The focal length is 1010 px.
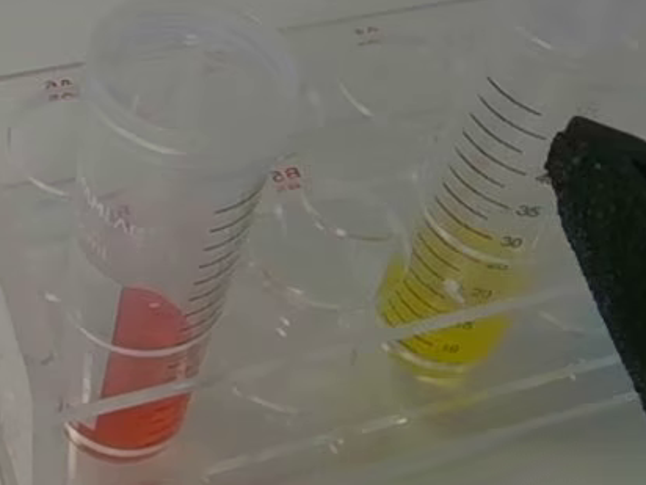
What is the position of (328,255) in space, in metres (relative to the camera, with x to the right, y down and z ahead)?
(0.000, 0.003, 0.273)

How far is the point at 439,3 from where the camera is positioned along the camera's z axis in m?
0.378

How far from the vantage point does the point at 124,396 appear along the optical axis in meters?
0.175

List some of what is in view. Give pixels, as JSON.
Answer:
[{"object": "clear rack", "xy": [24, 443]}]

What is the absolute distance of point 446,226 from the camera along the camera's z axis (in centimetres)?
20.8

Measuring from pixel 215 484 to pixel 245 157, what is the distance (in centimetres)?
12.0

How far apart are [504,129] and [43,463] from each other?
0.120 m

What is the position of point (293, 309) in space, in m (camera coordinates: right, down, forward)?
(-0.008, 0.017, 0.265)

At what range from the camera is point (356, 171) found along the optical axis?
0.301 metres

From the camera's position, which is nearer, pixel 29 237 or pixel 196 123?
pixel 196 123

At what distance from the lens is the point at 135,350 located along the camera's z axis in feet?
0.573

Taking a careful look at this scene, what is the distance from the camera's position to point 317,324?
10.39 inches

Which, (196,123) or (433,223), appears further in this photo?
(433,223)

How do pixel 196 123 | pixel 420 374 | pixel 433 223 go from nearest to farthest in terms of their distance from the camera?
pixel 196 123 < pixel 433 223 < pixel 420 374

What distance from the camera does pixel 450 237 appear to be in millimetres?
208

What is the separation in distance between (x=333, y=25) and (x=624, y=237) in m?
0.257

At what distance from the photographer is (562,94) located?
176 millimetres

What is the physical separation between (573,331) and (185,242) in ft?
0.510
